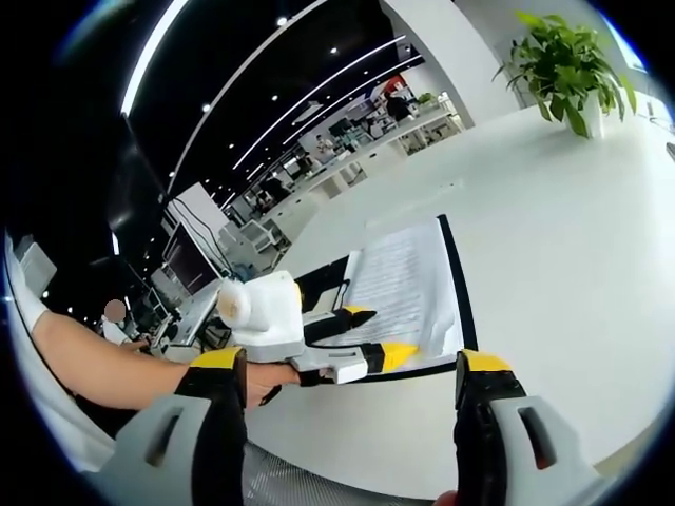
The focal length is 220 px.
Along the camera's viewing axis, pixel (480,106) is 1.82 m out.
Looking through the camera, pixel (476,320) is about 0.21 m away.
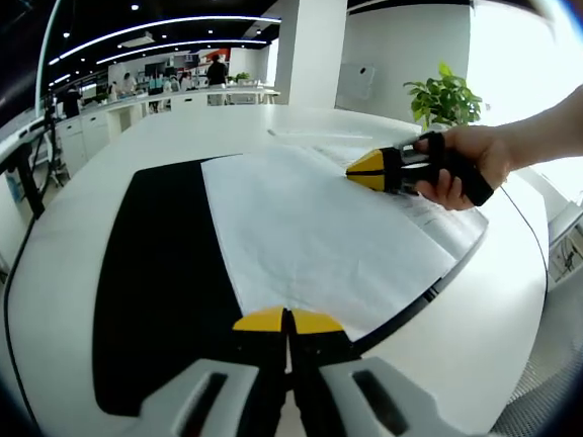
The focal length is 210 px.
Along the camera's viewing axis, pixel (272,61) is 5.06 m out.
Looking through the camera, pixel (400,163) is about 0.22 m away.
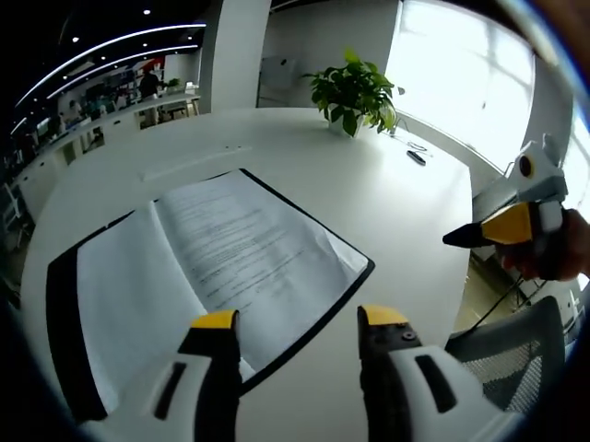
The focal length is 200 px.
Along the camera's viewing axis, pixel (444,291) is 0.22 m out.
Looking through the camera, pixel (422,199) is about 0.42 m away.
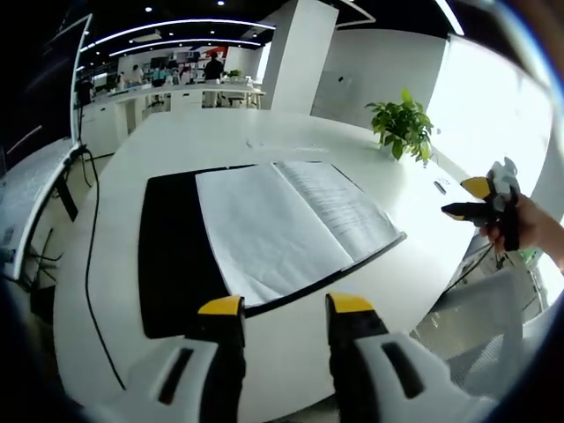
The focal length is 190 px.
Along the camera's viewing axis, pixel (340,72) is 2.58 m out.
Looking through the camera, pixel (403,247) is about 0.32 m away.
